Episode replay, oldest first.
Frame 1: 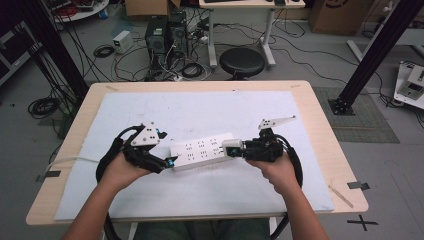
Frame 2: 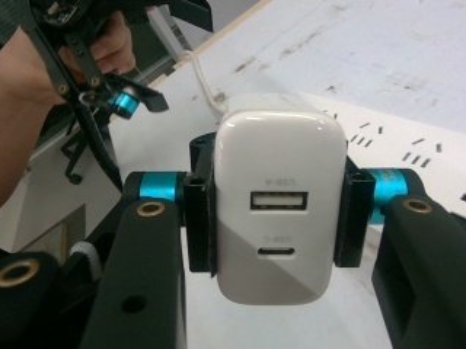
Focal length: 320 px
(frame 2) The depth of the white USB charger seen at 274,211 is 0.090m.
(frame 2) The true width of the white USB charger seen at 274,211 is 0.034m.
